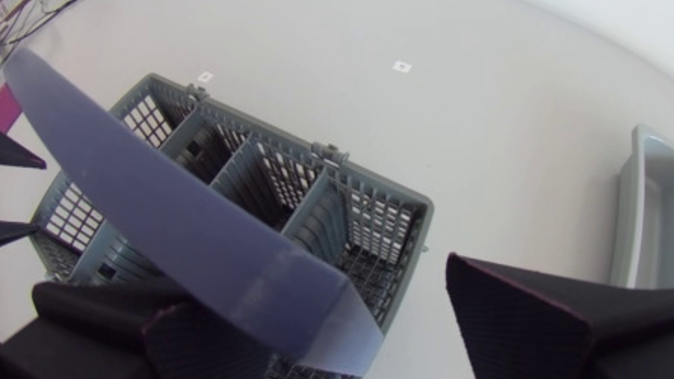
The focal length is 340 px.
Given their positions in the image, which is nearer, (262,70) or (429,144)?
(429,144)

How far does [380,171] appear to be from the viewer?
0.30 meters

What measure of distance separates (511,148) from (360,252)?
7.22 inches

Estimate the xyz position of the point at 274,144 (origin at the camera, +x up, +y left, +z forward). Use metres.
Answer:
(0.025, 0.035, 0.190)

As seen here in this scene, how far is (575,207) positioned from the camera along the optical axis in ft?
0.87

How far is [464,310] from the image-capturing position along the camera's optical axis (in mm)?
94

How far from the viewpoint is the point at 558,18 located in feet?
1.36

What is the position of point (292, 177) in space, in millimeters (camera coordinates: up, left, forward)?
(7, 27, 209)

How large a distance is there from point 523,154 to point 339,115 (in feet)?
0.61

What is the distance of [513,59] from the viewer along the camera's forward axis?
36.5cm

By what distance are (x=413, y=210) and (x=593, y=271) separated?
20.8 cm

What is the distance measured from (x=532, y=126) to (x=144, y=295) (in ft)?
1.19

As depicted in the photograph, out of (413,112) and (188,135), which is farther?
(413,112)

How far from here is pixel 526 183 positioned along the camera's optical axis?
282mm

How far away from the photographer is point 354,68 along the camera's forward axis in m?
0.37

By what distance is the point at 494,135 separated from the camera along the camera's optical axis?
311 mm

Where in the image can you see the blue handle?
[163,198]

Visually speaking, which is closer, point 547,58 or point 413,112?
point 413,112
